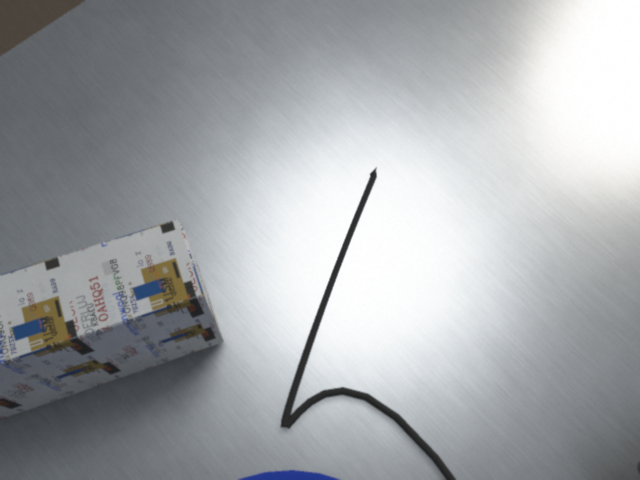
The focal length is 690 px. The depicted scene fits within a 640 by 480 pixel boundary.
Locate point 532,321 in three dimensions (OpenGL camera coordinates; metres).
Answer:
(0.127, -0.049, -0.409)

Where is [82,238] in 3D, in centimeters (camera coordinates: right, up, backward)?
(-14.5, 0.1, -41.7)

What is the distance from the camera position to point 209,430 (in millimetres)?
380

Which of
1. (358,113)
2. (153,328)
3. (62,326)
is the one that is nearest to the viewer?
(62,326)

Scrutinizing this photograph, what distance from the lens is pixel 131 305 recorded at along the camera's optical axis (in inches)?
12.00

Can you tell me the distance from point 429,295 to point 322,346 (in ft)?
0.235

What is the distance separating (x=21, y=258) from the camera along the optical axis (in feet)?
1.349

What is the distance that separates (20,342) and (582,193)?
339 mm

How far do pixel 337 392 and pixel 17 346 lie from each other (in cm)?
17.1

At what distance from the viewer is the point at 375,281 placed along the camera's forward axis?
0.414 meters

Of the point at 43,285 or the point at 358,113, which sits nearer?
the point at 43,285

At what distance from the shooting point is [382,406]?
38.4cm

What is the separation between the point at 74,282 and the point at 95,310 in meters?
0.017

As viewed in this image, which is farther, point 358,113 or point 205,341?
point 358,113

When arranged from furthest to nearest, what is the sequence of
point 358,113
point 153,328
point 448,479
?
1. point 358,113
2. point 448,479
3. point 153,328

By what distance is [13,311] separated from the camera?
0.990 feet

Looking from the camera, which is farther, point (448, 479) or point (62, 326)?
point (448, 479)

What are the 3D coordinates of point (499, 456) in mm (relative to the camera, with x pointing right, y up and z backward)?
(100, -120, -381)

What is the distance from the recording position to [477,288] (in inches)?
16.34

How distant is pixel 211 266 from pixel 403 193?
0.129 m

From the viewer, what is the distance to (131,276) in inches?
12.19

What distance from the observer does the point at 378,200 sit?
0.433 metres

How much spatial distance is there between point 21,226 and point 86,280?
0.137 metres
